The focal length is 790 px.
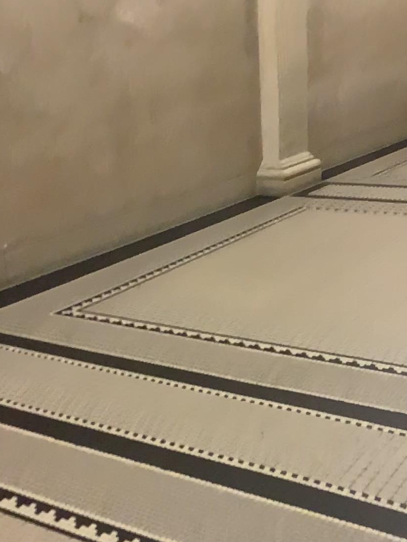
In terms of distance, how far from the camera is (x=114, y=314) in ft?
13.3

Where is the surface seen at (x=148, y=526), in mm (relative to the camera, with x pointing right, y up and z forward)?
(-160, -732, 2225)

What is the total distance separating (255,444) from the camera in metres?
2.64

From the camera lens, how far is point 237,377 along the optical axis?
10.5ft

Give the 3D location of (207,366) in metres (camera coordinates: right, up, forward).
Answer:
(0.02, -0.40, 3.32)

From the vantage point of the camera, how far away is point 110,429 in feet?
9.23

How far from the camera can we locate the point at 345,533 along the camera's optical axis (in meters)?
2.12

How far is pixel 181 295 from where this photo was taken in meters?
4.26

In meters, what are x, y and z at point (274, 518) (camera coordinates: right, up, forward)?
(0.20, -0.71, 2.22)

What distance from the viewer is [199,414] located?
9.46 ft

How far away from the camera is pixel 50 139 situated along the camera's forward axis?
489 cm

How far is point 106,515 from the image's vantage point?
2.30m
